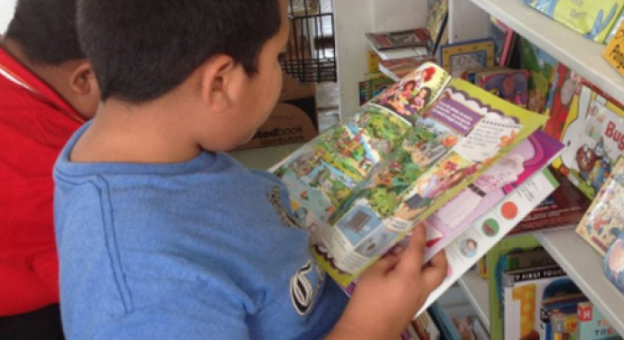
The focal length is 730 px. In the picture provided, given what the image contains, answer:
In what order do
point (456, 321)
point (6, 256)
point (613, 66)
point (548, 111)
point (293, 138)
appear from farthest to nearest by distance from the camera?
point (293, 138) → point (456, 321) → point (548, 111) → point (6, 256) → point (613, 66)

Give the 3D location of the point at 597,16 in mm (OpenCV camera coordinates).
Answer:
(413, -222, 1073)

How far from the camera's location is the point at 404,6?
2542mm

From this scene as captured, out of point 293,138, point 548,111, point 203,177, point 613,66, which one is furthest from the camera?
point 293,138

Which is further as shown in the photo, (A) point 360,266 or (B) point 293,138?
(B) point 293,138

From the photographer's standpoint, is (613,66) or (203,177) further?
(613,66)

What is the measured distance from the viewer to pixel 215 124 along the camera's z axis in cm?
80

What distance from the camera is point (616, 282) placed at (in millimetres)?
1104

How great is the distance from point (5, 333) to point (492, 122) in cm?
96

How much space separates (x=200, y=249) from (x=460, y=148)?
0.44 meters

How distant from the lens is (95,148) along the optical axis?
80cm

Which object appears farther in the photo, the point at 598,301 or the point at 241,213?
the point at 598,301

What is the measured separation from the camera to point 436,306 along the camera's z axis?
80.6 inches

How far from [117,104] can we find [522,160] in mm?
546

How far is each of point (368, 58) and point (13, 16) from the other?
1558 mm

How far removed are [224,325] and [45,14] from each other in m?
0.75

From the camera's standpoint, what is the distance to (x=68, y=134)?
1277 millimetres

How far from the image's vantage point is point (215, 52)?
740 millimetres

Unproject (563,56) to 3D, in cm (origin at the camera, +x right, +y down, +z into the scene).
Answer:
(35, -16, 103)

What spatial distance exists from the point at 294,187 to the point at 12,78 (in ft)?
1.77

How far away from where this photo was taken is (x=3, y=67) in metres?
1.27

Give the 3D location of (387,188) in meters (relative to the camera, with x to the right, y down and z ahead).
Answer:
(0.11, 0.03, 1.07)

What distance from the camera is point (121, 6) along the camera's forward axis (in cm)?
71
